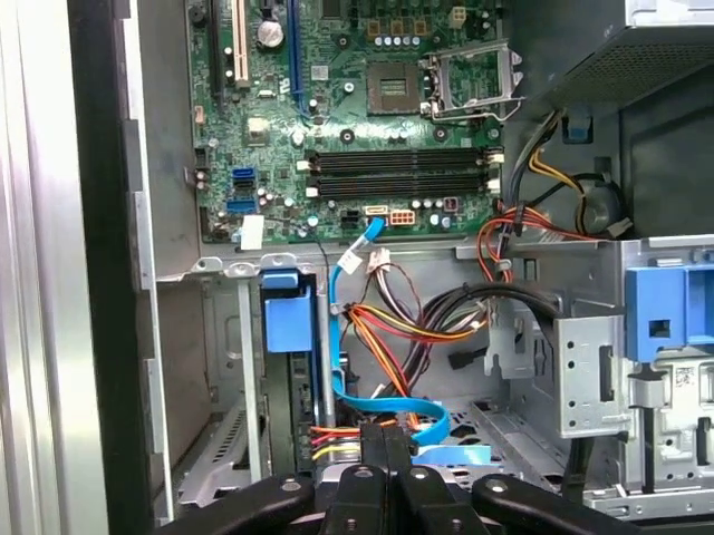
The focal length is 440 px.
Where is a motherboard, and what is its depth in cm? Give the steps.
Pixel: (368, 110)
Edges: (193, 122), (500, 122)
Size in the image = 500 - 193 = 307 px
True size ~ 24.3 cm
Depth = focal length * true size / size in the image = 440 * 24.3 / 307 = 34.8 cm
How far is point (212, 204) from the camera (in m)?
0.346
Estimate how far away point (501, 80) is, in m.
0.339
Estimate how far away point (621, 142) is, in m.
0.373
